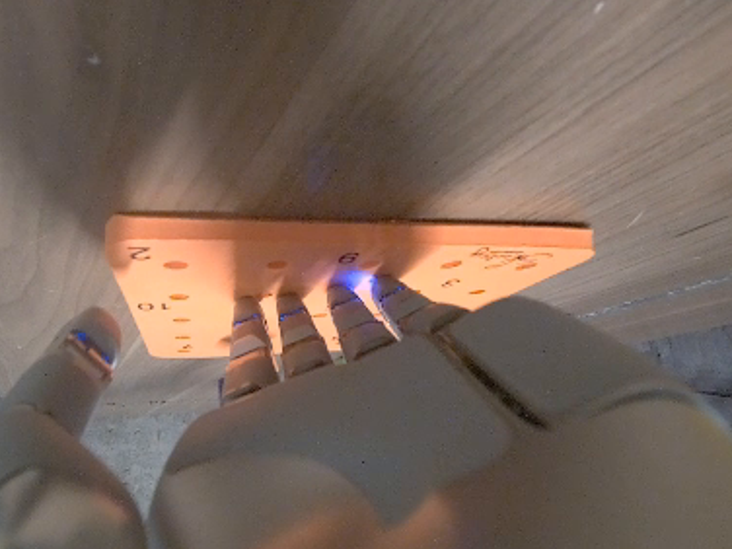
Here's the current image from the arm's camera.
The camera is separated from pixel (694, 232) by 22.7 cm.
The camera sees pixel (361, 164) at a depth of 13.3 cm.
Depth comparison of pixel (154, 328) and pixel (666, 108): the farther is pixel (154, 328).
